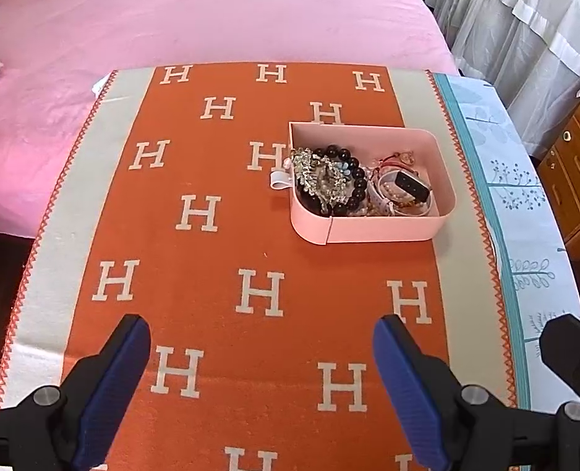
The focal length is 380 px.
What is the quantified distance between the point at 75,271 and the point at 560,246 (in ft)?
1.956

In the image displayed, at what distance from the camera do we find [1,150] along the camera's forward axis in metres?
0.628

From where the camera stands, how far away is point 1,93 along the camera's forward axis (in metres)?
0.718

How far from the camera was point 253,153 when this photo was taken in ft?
1.511

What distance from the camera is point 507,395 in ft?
1.046

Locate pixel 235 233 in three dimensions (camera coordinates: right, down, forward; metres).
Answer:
(-0.057, -0.002, 0.401)

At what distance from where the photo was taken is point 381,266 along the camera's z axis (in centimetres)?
39.0

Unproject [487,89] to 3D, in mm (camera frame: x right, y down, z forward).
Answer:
(353, -249, 571)

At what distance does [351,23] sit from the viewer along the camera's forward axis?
0.876 metres

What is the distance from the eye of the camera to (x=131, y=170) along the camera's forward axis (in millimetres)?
441

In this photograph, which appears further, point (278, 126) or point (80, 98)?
point (80, 98)

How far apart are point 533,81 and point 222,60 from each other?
1089 millimetres

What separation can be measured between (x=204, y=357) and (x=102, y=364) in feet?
0.861

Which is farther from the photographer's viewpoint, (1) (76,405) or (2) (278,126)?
(2) (278,126)

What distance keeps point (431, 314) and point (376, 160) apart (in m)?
0.204

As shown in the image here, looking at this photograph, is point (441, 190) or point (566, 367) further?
point (441, 190)

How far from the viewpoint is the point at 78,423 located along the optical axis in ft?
0.217
